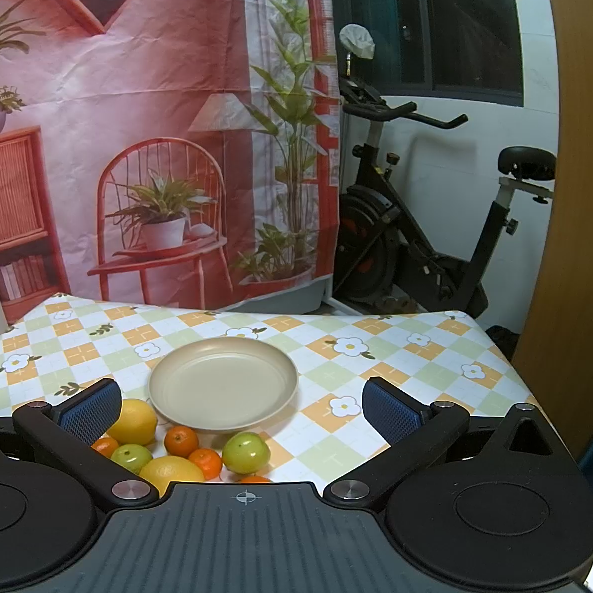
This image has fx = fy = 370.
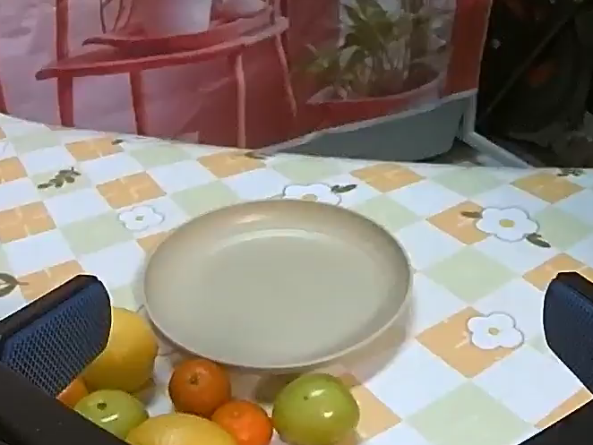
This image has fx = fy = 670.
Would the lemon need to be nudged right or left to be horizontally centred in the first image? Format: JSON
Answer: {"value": "right"}
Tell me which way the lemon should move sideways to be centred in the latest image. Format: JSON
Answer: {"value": "right"}
